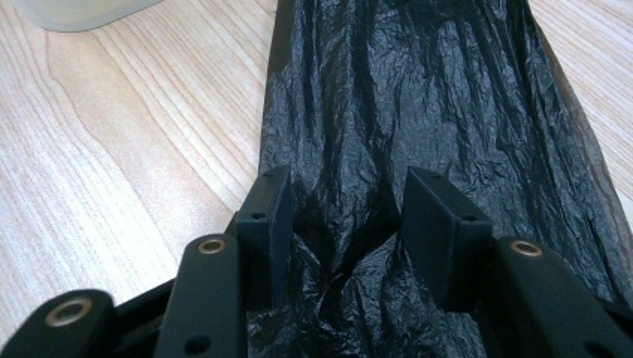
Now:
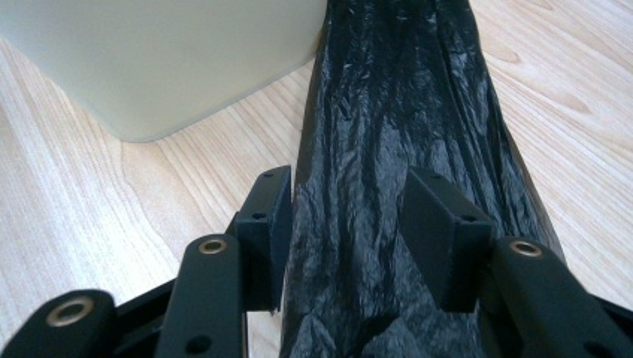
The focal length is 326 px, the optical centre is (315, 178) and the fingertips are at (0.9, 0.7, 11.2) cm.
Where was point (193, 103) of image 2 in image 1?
out of view
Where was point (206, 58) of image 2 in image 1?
out of view
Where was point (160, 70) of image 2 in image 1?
out of view
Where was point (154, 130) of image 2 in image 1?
[86, 12]
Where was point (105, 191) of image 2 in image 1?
[24, 89]
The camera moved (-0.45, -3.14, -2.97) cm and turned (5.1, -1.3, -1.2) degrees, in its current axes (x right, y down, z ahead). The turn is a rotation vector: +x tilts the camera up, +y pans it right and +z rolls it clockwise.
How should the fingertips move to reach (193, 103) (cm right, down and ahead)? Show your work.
Same point in image 1: out of view, so can't triangulate
Estimated depth: about 16.5 cm
Right of the camera = (x - centre x) * depth / focal length = (193 - 315) * 16.5 / 326 = -6.2 cm
Down from the camera = (y - centre y) * depth / focal length = (103 - 178) * 16.5 / 326 = -3.8 cm
Offset = (right, down, depth) - fingertips = (-6.2, -3.8, 16.5) - (0.9, 0.7, 11.2) = (-7.1, -4.5, 5.3) cm
Would closing now pinch that exact spot? no
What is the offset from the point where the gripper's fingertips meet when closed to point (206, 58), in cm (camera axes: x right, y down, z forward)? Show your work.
Same point in image 1: out of view, so can't triangulate
Estimated depth: about 14.8 cm
Right of the camera = (x - centre x) * depth / focal length = (206 - 315) * 14.8 / 326 = -4.9 cm
Down from the camera = (y - centre y) * depth / focal length = (58 - 178) * 14.8 / 326 = -5.4 cm
Offset = (right, down, depth) - fingertips = (-4.9, -5.4, 14.8) - (0.9, 0.7, 11.2) = (-5.8, -6.1, 3.6) cm
Would closing now pinch that exact spot? no
